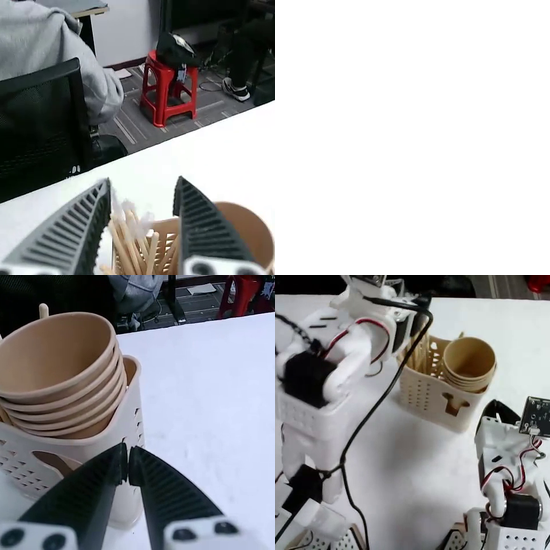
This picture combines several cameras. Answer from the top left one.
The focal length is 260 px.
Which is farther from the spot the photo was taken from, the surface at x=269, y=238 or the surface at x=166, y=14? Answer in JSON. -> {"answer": "surface at x=166, y=14"}
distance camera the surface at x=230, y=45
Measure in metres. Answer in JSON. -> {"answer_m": 2.071}
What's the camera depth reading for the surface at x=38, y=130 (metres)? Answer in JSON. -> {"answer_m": 0.680}
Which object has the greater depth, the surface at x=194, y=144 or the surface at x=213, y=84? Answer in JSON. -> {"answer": "surface at x=213, y=84"}
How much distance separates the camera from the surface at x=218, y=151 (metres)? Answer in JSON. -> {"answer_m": 0.556}
